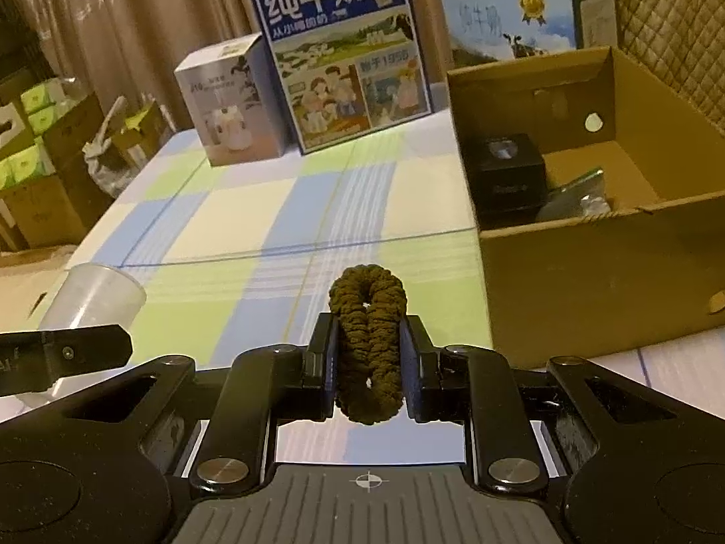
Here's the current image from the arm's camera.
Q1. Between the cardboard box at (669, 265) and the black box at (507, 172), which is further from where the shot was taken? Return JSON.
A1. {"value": "black box"}

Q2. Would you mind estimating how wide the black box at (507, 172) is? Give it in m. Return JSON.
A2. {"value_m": 0.075}

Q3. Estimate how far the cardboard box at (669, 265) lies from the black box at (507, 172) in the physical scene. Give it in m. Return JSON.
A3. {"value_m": 0.207}

